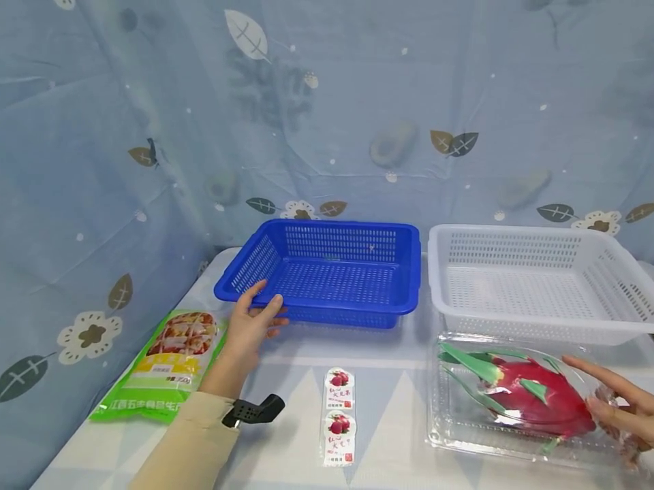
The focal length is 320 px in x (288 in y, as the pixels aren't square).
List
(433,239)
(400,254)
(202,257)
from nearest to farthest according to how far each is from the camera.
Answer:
(433,239) → (400,254) → (202,257)

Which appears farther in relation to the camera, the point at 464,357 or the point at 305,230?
the point at 305,230

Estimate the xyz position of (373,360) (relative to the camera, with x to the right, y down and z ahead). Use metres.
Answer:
(0.077, 0.213, 0.529)

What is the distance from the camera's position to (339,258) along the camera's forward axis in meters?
0.754

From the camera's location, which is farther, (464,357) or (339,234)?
(339,234)

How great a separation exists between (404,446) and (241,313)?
12.03 inches

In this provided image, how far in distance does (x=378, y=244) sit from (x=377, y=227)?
0.046 metres

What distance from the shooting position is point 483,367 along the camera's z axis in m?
0.405

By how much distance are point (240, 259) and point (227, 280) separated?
60 mm

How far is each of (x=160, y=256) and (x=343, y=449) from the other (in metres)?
0.499

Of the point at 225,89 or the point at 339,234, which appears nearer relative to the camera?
the point at 225,89

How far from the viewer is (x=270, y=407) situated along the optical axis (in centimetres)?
41.7

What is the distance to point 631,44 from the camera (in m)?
0.411

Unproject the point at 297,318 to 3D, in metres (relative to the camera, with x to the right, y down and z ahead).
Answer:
(-0.055, 0.157, 0.628)

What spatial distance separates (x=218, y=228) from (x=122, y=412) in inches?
17.80

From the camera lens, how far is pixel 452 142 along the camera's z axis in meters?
0.561

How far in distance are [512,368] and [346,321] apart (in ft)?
0.944

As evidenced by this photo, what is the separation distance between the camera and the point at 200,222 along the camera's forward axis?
31.37 inches

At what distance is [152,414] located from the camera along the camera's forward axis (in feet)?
1.620

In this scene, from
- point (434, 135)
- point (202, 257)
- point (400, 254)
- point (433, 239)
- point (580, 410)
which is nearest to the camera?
point (580, 410)

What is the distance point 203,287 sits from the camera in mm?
743

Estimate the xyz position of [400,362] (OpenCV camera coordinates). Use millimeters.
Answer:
(121, 215, 519)

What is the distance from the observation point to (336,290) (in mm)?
674
